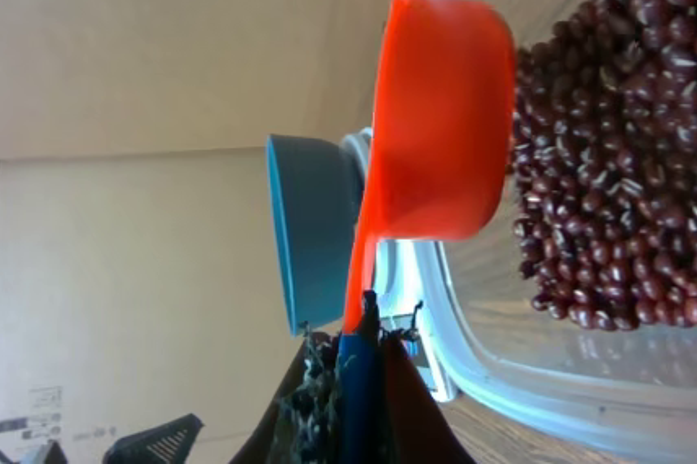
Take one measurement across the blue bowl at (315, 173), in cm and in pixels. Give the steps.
Physical size ~ 13.5 cm
Edge pixels: (310, 139), (330, 319)
Size in the image = sqrt((330 - 310)**2 + (319 - 139)**2) = 181 px
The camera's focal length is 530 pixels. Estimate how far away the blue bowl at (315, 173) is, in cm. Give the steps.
Depth = focal length * physical size / size in the image = 530 * 13.5 / 181 = 39.5 cm
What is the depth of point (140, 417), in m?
1.075
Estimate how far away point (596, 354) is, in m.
0.209
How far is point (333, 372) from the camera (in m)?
0.076
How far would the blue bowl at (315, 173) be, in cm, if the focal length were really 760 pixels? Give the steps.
Depth = focal length * physical size / size in the image = 760 * 13.5 / 181 = 56.7 cm
